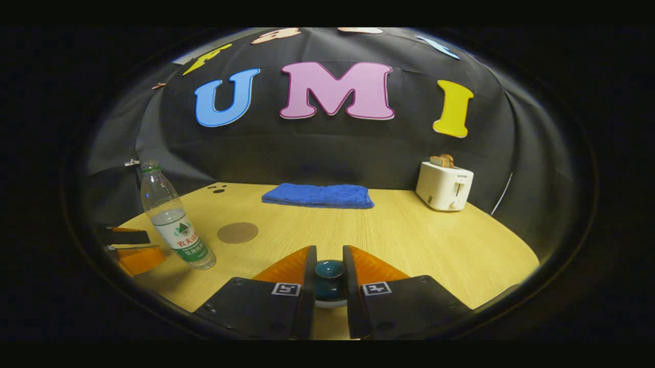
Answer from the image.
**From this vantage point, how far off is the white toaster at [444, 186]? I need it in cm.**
43.3 centimetres from the camera.

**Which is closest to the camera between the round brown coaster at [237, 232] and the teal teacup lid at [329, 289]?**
Pretty sure it's the teal teacup lid.

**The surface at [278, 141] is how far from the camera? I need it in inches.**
Roughly 24.5 inches.

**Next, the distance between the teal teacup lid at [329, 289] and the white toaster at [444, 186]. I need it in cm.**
Roughly 51.1 centimetres in a straight line.

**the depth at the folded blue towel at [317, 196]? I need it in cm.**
The depth is 57.3 centimetres.

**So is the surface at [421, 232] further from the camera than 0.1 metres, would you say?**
Yes.

